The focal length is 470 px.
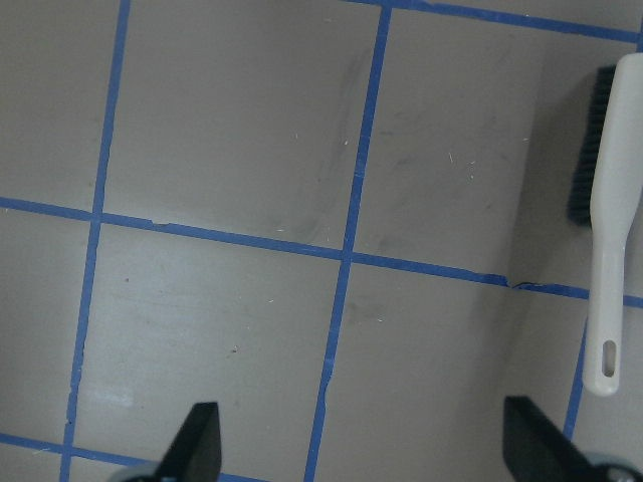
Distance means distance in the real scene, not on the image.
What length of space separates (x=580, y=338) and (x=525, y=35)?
286 mm

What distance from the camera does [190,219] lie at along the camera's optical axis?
1.462 feet

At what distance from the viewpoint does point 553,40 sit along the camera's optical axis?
0.42 meters

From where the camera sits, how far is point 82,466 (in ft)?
1.53

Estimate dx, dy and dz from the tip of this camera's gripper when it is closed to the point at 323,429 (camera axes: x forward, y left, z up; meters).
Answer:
(0.296, 0.012, -0.125)

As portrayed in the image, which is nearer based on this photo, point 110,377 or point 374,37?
point 374,37

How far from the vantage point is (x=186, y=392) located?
45.8 cm

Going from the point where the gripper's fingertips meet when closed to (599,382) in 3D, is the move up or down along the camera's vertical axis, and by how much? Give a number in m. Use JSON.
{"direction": "down", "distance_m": 0.049}

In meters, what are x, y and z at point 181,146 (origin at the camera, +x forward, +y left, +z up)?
(0.441, 0.134, 0.091)

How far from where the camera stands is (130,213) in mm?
447

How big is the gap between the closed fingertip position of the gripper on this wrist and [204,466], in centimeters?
5.6

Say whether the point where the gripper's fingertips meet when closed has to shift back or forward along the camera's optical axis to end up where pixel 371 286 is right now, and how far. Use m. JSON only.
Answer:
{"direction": "forward", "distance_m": 0.284}

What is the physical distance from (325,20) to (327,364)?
1.058 ft

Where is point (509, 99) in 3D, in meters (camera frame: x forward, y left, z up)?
(0.427, -0.171, 0.131)

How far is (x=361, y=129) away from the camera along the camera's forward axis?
434 mm

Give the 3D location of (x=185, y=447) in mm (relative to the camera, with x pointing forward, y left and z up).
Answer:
(118, 35, -52)

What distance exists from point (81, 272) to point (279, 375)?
0.22 meters

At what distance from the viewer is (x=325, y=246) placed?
44.3 centimetres

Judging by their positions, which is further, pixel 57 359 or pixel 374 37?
pixel 57 359

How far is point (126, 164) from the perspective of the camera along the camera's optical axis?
44.4cm

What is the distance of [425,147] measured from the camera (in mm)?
433

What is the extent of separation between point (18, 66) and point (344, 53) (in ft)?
1.01

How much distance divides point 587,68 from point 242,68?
0.32m

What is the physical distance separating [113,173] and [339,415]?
319 mm

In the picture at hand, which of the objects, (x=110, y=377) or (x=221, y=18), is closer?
(x=221, y=18)
